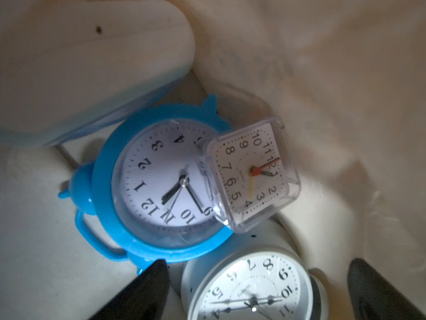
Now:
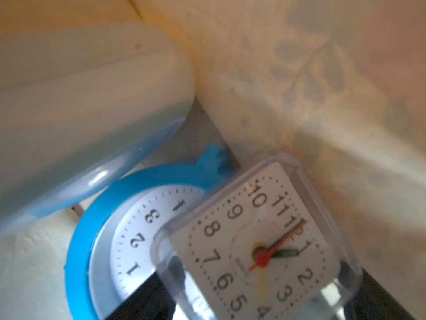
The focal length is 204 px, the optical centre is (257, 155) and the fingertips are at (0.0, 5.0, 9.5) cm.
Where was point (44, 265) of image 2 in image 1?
[34, 193]
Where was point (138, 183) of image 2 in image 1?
[153, 116]
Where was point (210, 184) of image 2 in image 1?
[215, 121]
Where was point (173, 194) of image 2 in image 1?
[174, 130]
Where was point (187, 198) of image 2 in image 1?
[186, 133]
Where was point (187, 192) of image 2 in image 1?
[185, 129]
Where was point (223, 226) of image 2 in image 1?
[236, 151]
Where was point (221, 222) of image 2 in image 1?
[235, 148]
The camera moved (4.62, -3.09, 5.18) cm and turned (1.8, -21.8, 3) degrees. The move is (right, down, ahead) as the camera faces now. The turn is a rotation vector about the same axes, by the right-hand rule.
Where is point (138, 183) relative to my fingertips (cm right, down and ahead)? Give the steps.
Match in image 1: (153, 116)
Lens distortion: small
With the camera's turn undone = (153, 116) rotated by (-1.8, 21.8, -3) degrees = (237, 129)
Disparity in x = 237 − 138 = 99 px
Pixels from centre = 237 − 257 = -20 px
Depth = (focal length × move right − pixels from centre × move ahead) / disparity = (204 × 4.62 − (-20) × 5.18) / 99 = (942.48 − (-103.6)) / 99 = 1046.08 / 99 = 10.6 cm
Right of the camera = (x − centre x) × depth / focal length = (138 − 257) × 10.6 / 204 = -6.2 cm
Down from the camera = (y − centre y) × depth / focal length = (183 − 155) × 10.6 / 204 = 1.5 cm
Offset = (right, down, depth) − fingertips = (-6.2, 1.5, 10.6) − (0.0, 5.0, 9.5) = (-6.2, -3.5, 1.1) cm
Would the fingertips close on that exact spot? no
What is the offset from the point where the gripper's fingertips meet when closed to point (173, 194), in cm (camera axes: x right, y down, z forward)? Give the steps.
Match in image 1: (174, 130)
Lens distortion: small
With the camera's turn undone = (174, 130) rotated by (-1.8, 21.8, -3) degrees = (255, 140)
Disparity in x = 255 − 173 = 82 px
Pixels from centre = 255 − 257 = -2 px
Depth = (focal length × move right − pixels from centre × move ahead) / disparity = (204 × 4.62 − (-2) × 5.18) / 82 = (942.48 − (-10.36)) / 82 = 952.84 / 82 = 11.6 cm
Right of the camera = (x − centre x) × depth / focal length = (173 − 257) × 11.6 / 204 = -4.8 cm
Down from the camera = (y − centre y) × depth / focal length = (194 − 155) × 11.6 / 204 = 2.2 cm
Offset = (right, down, depth) − fingertips = (-4.8, 2.2, 11.6) − (0.0, 5.0, 9.5) = (-4.8, -2.8, 2.1) cm
Would the fingertips close on that exact spot? no
